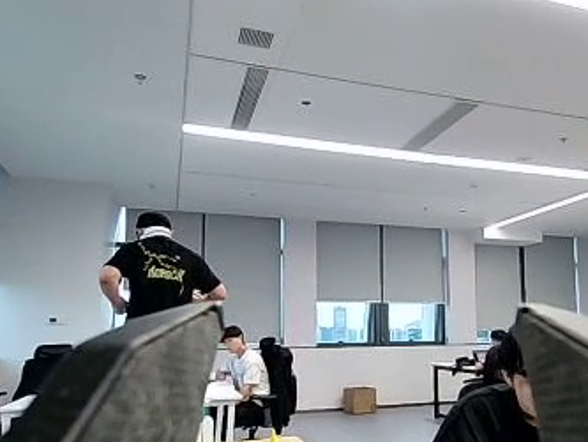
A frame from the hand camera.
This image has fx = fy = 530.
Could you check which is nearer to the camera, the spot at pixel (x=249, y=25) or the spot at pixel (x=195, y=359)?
Comparing the spot at pixel (x=249, y=25) and the spot at pixel (x=195, y=359), the smaller distance from the camera belongs to the spot at pixel (x=195, y=359).

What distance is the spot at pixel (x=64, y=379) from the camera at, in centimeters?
Looking through the camera, the spot at pixel (x=64, y=379) is about 6.9 cm away.

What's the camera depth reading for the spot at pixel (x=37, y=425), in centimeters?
Looking through the camera, the spot at pixel (x=37, y=425) is about 6.3 cm away.

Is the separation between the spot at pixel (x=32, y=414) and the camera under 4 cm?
nope

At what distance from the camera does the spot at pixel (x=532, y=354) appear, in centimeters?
From the lens, the spot at pixel (x=532, y=354) is about 8.0 cm away.

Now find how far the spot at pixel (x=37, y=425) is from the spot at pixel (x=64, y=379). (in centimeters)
The distance separating the spot at pixel (x=64, y=379) and the spot at pixel (x=37, y=425) is roughly 0.7 cm.

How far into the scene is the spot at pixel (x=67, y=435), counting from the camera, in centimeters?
Looking through the camera, the spot at pixel (x=67, y=435) is about 6.2 cm away.

